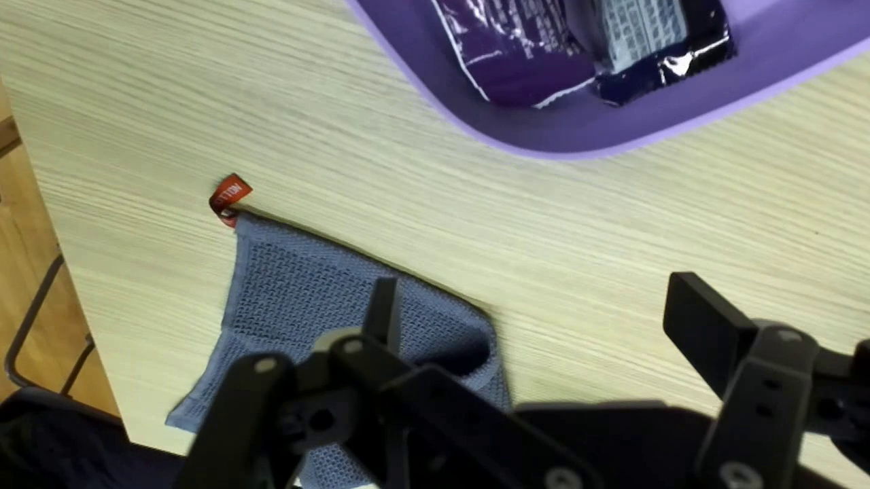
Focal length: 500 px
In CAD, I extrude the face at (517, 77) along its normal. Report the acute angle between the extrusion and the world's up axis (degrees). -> 7°.
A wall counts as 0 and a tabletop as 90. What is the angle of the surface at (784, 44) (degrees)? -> 14°.
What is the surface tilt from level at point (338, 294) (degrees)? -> 0°.
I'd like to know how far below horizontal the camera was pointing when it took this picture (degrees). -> 45°.
